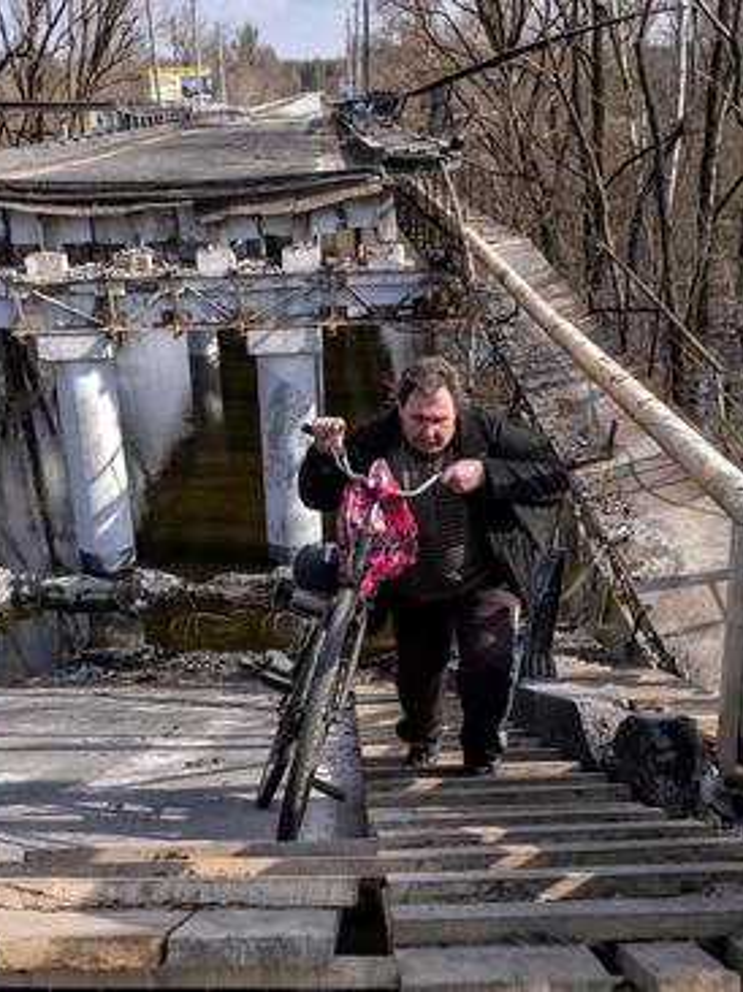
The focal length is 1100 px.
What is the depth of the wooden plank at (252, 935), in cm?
198.6
